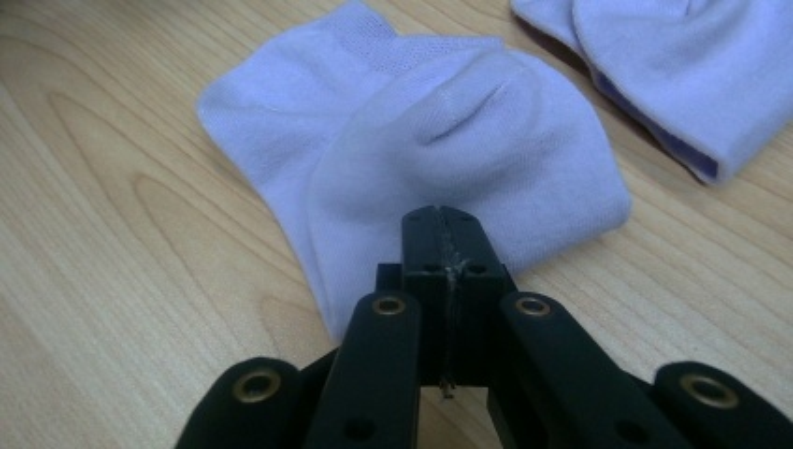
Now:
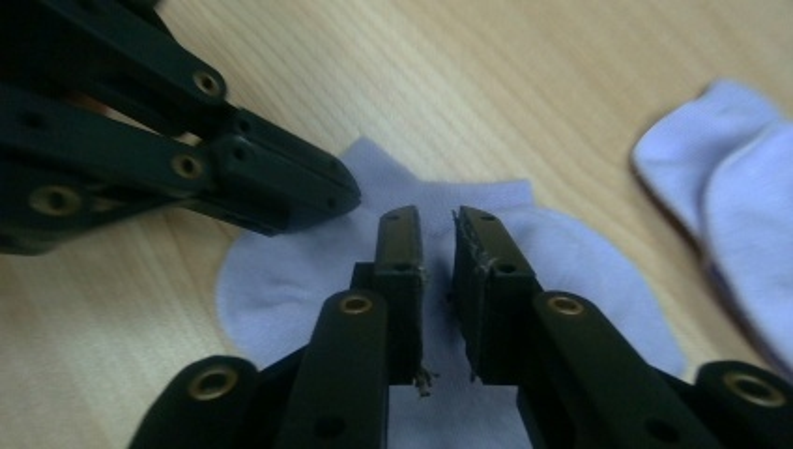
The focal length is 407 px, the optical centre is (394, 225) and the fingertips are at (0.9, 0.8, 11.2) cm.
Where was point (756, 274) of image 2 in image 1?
[630, 62]
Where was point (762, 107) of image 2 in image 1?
out of view
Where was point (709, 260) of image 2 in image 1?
[593, 68]
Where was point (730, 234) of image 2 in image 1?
[600, 34]
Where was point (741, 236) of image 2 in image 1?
[609, 32]
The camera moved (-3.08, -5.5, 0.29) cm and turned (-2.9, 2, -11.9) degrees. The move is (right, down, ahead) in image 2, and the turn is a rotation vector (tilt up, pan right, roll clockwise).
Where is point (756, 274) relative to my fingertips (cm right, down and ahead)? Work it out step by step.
Same point in image 1: (630, 62)
Lens distortion: small
Corrected for the turn = (630, 62) rotated by (2.9, -2, 11.9) degrees = (646, 93)
Parallax in y = 93 - 274 = -181 px
Pixels from centre = 93 - 225 = -132 px
Depth = (focal length × move down - pixels from centre × move ahead) / parallax = (407 × (-5.5) - (-132) × 0.29) / (-181) = (-2238.5 - (-38.28)) / (-181) = -2200.22 / (-181) = 12.2 cm
Right of the camera ≈ 11.0 cm
Down from the camera ≈ 1.5 cm
From the fingertips = (right, down, depth) - fingertips = (11.0, 1.5, 12.2) - (0.9, 0.8, 11.2) = (10.1, 0.7, 1.0) cm
Would the fingertips close on that exact spot? no
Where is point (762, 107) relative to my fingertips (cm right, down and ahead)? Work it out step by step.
Same point in image 1: out of view, so can't triangulate
Depth by eye ≈ 14.8 cm
Right of the camera = (x - centre x) × depth / focal length = (762 - 394) × 14.8 / 407 = 13.4 cm
Down from the camera = (y - centre y) × depth / focal length = (107 - 225) × 14.8 / 407 = -4.3 cm
From the fingertips = (right, down, depth) - fingertips = (13.4, -4.3, 14.8) - (0.9, 0.8, 11.2) = (12.5, -5.1, 3.6) cm
Would the fingertips close on that exact spot? no
